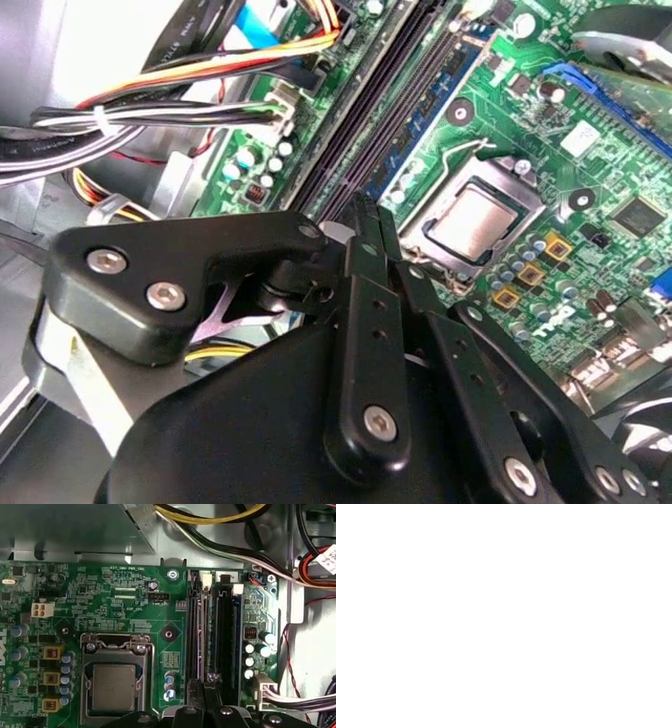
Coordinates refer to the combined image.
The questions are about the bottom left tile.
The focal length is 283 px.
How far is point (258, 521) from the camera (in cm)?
22.1
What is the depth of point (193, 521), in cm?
18.4
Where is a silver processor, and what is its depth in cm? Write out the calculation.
Position in the image: (114, 685)
Edges: (112, 712), (114, 664)
Size in the image = sqrt((114 - 112)^2 + (712 - 664)^2) = 48 px
Real size: about 3.4 cm
Depth = focal length * real size / size in the image = 283 * 3.4 / 48 = 20.0 cm
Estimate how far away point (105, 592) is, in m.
0.21
